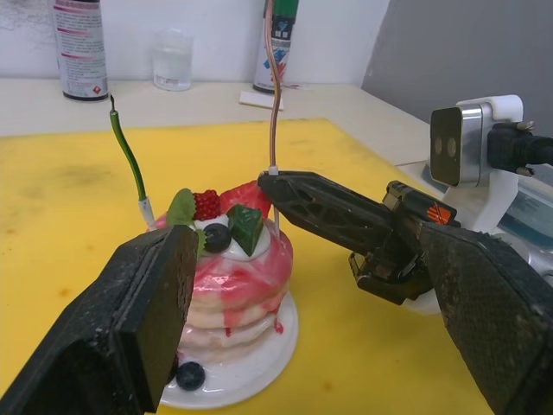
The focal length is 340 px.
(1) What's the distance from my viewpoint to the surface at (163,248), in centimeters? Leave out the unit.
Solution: 7.6
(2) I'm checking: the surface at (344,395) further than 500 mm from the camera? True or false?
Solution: false
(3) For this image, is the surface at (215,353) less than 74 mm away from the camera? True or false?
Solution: false
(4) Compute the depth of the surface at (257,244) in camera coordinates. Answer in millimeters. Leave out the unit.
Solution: 177
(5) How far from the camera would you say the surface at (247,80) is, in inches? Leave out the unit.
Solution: 30.0
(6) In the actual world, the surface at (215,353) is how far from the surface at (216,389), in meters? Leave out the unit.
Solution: 0.018
